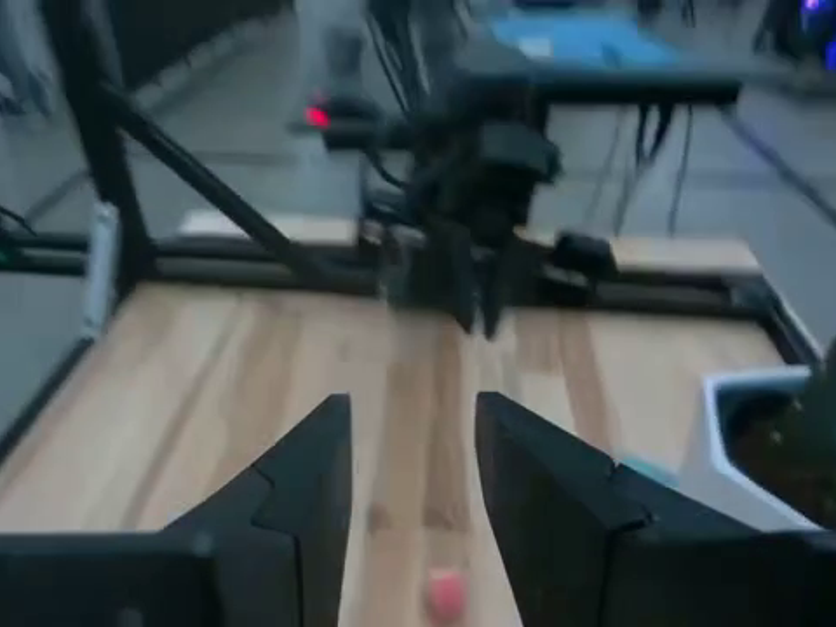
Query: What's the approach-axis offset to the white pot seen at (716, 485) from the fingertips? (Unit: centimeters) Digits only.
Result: 16.5
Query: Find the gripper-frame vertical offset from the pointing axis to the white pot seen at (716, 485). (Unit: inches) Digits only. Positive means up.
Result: -5.6
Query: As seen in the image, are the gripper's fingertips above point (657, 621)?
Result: yes
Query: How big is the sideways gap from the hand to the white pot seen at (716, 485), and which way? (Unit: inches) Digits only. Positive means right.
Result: +7.4
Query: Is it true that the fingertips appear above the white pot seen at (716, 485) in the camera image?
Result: yes
